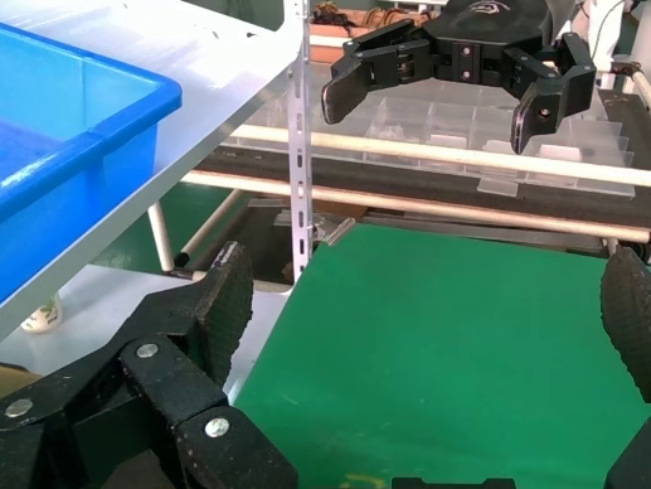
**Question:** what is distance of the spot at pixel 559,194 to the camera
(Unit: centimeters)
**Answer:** 92.7 cm.

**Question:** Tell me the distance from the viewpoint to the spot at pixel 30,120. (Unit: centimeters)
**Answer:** 42.7 cm.

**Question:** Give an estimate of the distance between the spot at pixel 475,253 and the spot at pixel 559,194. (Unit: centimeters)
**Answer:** 26.9 cm.

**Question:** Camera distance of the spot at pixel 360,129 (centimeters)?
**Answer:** 108.8 cm.

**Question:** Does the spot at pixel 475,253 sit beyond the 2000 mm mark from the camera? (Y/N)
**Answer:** N.

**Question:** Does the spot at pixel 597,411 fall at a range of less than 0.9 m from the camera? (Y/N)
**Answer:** Y.

